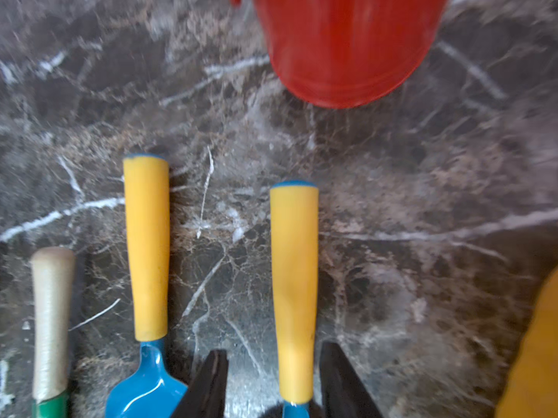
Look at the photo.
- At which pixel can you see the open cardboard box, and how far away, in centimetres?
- no open cardboard box in view
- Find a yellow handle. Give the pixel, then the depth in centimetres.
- x=294, y=290, 12.7 centimeters
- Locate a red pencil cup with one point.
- x=347, y=45
